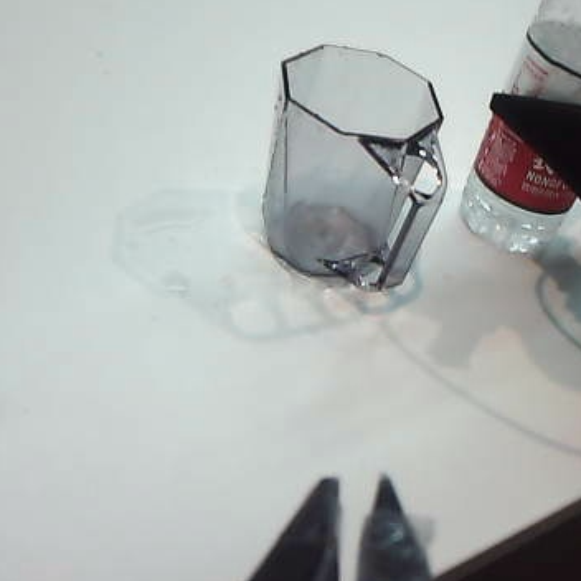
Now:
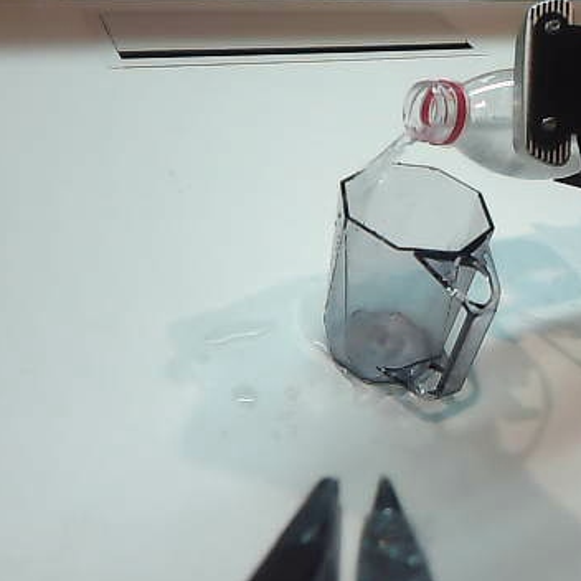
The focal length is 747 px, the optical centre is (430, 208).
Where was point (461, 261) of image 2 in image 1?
[407, 150]
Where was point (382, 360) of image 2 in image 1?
[322, 253]
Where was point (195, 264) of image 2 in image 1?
[125, 150]
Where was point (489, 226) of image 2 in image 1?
[438, 116]
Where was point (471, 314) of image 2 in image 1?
[416, 204]
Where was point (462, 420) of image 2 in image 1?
[404, 315]
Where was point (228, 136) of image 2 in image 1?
[162, 19]
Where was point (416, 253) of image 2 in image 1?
[361, 139]
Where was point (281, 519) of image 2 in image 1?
[214, 405]
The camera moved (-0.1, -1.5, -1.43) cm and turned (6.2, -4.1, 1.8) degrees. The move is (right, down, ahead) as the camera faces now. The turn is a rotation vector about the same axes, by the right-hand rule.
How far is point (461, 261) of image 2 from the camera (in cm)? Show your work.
In image 1: (407, 150)
Lens distortion: small
With the camera's turn undone = (407, 150) rotated by (-6.2, 4.1, -1.8) degrees = (460, 231)
Parallax in y = 231 − 261 = -30 px
Pixels from centre = 231 − 208 = 23 px
Depth = (focal length × move down − pixels from centre × move ahead) ÷ parallax = (747 × (-1.5) − 23 × (-1.43)) ÷ (-30) = (-1120.5 − (-32.89)) ÷ (-30) = -1087.61 ÷ (-30) = 36.3 cm
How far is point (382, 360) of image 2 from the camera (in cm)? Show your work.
In image 1: (322, 253)
Lens distortion: small
With the camera's turn undone = (322, 253) rotated by (-6.2, 4.1, -1.8) degrees = (378, 337)
Parallax in y = 337 − 360 = -23 px
Pixels from centre = 337 − 208 = 129 px
Depth = (focal length × move down − pixels from centre × move ahead) ÷ parallax = (747 × (-1.5) − 129 × (-1.43)) ÷ (-23) = (-1120.5 − (-184.47)) ÷ (-23) = -936.03 ÷ (-23) = 40.7 cm
